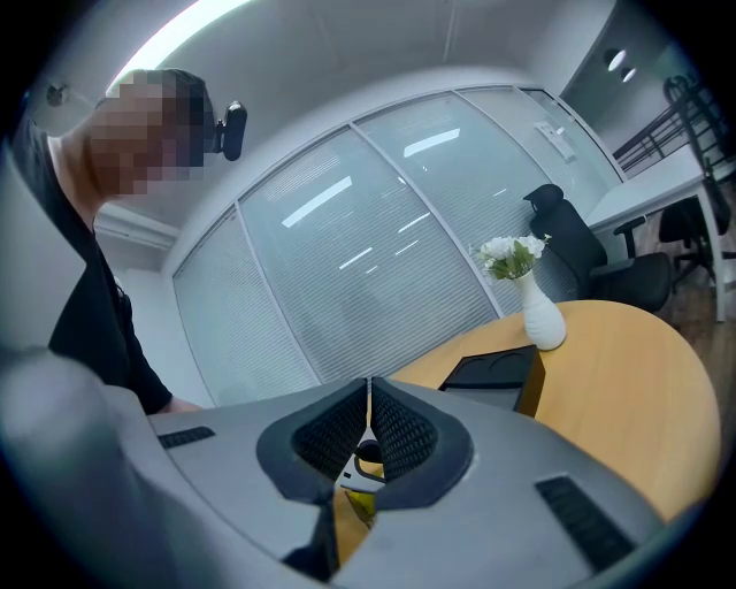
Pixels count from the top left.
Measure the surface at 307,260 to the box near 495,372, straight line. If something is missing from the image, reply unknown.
40.3 in
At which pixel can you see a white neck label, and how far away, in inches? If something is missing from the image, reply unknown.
unknown
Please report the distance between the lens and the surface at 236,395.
40.3 in
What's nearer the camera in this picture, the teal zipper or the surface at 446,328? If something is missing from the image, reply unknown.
unknown
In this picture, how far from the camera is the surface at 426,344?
35.6 in
